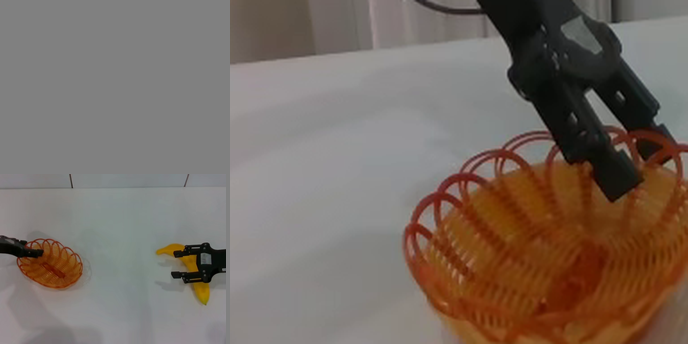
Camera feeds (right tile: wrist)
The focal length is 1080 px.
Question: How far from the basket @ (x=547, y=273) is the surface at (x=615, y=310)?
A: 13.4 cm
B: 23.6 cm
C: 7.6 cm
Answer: C

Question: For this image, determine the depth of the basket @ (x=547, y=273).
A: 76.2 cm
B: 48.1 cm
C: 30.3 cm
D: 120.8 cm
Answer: B

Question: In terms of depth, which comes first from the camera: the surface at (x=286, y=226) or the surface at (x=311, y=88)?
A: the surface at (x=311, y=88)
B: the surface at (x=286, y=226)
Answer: B

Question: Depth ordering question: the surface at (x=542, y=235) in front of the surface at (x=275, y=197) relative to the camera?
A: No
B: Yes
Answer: B

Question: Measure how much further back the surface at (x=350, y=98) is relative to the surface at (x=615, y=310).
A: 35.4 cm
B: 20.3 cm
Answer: A

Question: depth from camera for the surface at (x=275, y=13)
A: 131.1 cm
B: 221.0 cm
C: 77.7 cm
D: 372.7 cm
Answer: B

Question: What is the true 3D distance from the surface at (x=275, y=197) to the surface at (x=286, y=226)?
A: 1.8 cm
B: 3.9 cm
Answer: B

